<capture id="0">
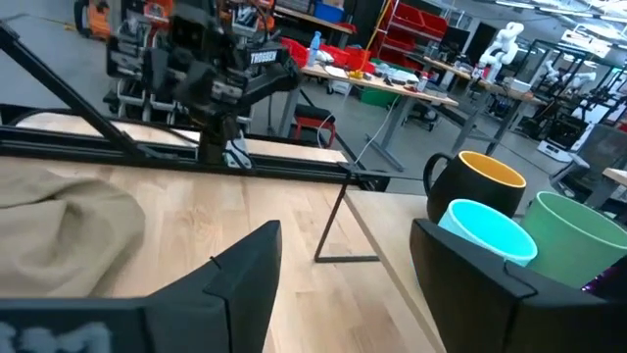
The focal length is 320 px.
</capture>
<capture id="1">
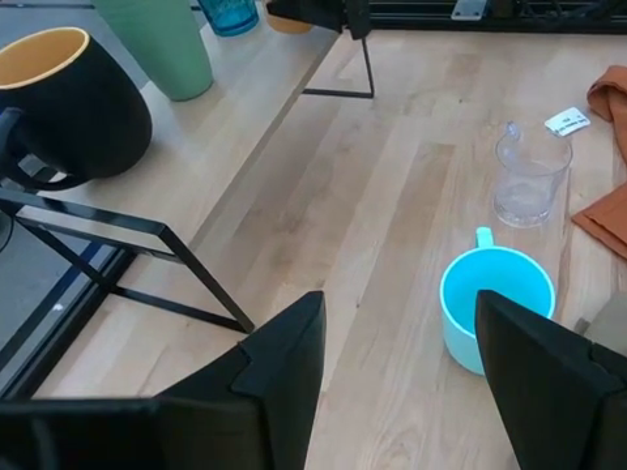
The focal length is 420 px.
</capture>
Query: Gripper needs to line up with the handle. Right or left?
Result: left
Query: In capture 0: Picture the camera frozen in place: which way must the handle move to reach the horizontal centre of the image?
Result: left
